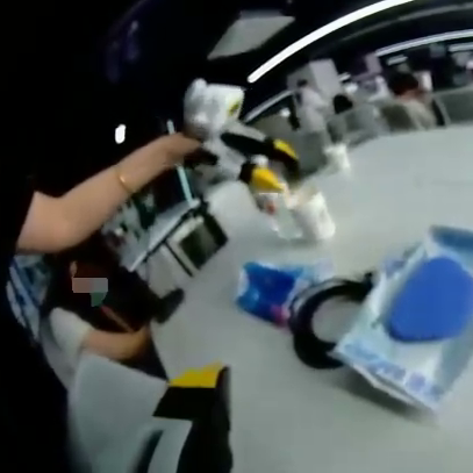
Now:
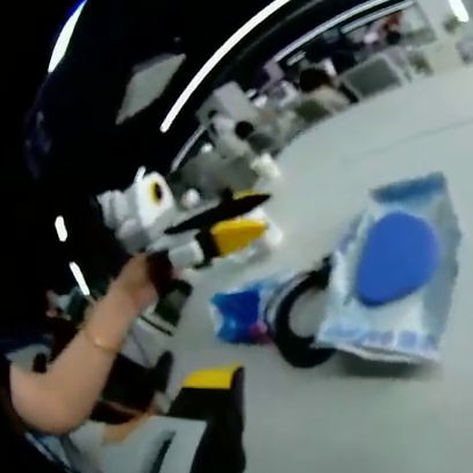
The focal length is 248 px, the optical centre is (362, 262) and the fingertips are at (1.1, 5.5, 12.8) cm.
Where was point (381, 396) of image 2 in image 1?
[383, 428]
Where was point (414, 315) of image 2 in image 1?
[431, 363]
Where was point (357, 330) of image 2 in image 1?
[375, 356]
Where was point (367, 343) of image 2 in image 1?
[380, 372]
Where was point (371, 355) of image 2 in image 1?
[379, 385]
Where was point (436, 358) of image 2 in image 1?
[434, 409]
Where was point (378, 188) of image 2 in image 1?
[439, 227]
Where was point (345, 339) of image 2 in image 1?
[362, 361]
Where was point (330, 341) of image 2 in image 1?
[348, 356]
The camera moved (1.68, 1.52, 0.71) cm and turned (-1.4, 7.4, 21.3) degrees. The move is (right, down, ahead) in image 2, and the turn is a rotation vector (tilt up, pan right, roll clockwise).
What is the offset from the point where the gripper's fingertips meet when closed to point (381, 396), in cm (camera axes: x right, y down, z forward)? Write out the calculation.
Same point in image 1: (383, 428)
Lens distortion: too large to triangulate
Depth by eye ≈ 17.3 cm
Right of the camera ≈ 1.5 cm
Down from the camera ≈ 10.6 cm
Offset = (right, down, depth) - fingertips = (1.5, 10.6, 17.3) - (1.1, 5.5, 12.8) = (0.4, 5.1, 4.5) cm
Between the fingers? no
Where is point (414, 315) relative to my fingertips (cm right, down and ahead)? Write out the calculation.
Same point in image 1: (431, 363)
Lens distortion: too large to triangulate
Depth by eye ≈ 19.1 cm
Right of the camera ≈ 4.1 cm
Down from the camera ≈ 4.3 cm
Offset = (right, down, depth) - fingertips = (4.1, 4.3, 19.1) - (1.1, 5.5, 12.8) = (3.0, -1.2, 6.3) cm
Between the fingers? no
